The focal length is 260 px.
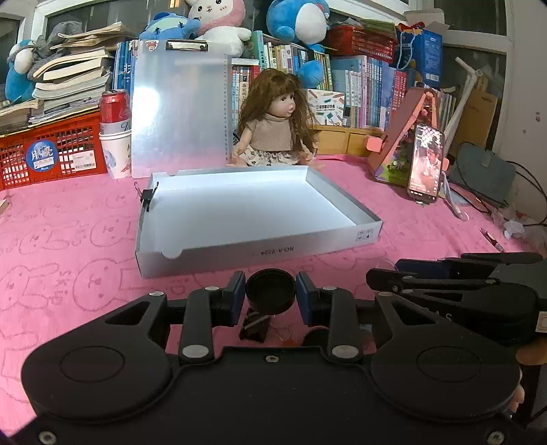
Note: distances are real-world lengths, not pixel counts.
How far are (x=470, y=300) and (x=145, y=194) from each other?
1.220 ft

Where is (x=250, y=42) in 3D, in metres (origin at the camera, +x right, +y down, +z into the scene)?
(-0.057, -0.451, 0.554)

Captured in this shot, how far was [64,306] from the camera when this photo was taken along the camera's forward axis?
0.590 ft

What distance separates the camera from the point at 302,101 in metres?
0.544

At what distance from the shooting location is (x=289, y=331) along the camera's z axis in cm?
20.5

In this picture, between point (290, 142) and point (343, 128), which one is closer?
point (290, 142)

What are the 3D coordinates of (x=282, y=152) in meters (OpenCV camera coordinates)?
(0.024, -0.146, 0.575)

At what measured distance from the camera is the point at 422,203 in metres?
0.483

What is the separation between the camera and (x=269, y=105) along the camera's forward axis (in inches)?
19.65

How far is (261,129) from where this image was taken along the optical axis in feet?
1.781

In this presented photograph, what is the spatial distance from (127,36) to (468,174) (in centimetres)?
98.5

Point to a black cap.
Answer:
(270,291)

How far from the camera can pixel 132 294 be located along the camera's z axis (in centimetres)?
21.6

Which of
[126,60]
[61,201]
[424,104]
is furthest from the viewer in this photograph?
[424,104]

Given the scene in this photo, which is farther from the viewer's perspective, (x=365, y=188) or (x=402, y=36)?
(x=402, y=36)

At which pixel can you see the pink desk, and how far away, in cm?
[68,246], 25.7 cm

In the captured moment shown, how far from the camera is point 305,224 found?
363 mm

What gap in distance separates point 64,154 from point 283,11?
655 millimetres

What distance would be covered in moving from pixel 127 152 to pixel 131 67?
0.634ft
